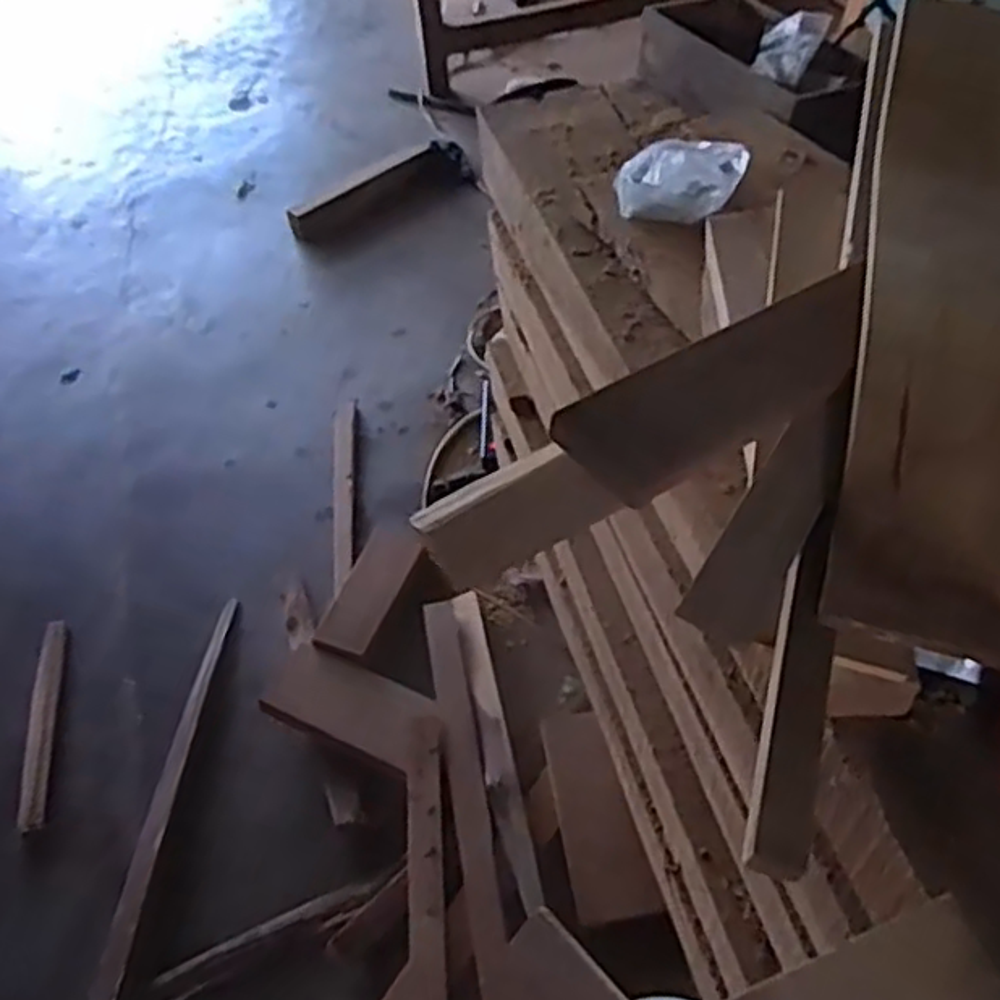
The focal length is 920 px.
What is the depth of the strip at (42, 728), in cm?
132.6
